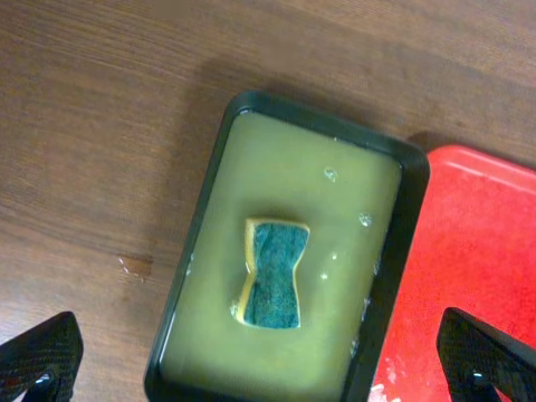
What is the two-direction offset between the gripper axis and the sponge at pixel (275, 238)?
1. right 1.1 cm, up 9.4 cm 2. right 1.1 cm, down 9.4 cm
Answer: 2
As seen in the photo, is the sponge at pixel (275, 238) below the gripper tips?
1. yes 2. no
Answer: 2
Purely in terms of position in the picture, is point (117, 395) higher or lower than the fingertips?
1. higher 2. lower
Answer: 2
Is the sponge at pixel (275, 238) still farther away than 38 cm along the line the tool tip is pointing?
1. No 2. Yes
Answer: 1
